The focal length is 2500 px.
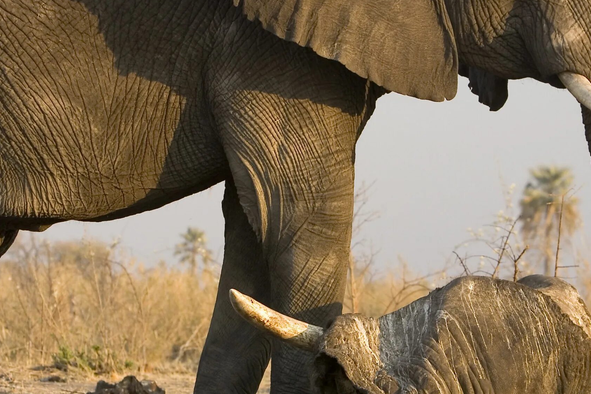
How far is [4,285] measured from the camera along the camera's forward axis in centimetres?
2969

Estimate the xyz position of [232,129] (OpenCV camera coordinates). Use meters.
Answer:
(-0.28, -0.30, 10.99)

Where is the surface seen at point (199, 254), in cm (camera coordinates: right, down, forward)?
(-98, 59, 2547)

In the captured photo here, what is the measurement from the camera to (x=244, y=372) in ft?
40.5

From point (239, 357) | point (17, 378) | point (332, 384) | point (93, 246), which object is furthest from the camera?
point (93, 246)

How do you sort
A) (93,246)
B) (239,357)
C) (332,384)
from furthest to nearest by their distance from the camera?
(93,246), (239,357), (332,384)

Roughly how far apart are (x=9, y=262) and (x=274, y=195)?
22518 mm

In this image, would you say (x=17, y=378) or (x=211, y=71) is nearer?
(x=211, y=71)

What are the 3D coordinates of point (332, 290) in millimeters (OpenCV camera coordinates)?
(163, 411, 11065)

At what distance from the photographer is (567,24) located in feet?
35.8

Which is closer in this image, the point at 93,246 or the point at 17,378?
the point at 17,378

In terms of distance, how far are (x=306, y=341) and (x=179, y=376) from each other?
12.8m

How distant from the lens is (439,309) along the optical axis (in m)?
10.2

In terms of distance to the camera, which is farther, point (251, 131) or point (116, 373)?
point (116, 373)

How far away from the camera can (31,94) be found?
446 inches

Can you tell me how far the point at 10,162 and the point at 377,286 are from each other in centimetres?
2075

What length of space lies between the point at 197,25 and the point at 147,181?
854 mm

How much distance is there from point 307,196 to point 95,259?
17904 mm

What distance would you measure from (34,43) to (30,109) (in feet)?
0.98

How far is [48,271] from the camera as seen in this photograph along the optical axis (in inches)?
1015

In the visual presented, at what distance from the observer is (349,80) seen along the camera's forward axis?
11.3m

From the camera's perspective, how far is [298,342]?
10300mm

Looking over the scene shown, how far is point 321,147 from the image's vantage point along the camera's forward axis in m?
11.0
